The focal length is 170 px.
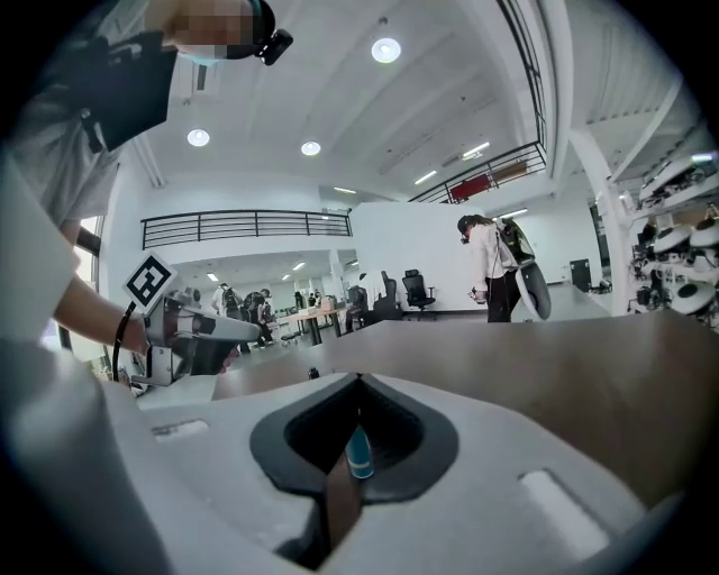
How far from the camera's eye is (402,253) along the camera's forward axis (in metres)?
4.05

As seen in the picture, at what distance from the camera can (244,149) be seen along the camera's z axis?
347.2cm

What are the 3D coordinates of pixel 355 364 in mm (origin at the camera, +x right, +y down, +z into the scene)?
(-15, 208, 444)

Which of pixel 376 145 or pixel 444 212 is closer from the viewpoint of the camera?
pixel 444 212

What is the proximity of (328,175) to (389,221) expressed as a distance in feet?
10.38

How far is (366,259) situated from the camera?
5.03 metres

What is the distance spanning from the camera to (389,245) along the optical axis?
4312 mm

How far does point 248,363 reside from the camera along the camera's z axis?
268.3 cm

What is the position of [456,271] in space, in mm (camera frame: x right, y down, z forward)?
(1949, -365, 3180)

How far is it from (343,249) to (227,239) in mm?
3213

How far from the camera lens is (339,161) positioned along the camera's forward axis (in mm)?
5445

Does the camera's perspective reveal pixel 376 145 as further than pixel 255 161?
Yes

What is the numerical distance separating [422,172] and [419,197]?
293.2 centimetres

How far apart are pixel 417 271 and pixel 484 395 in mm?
3760

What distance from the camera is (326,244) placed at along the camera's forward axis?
15.967 ft

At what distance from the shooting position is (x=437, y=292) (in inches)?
139.72
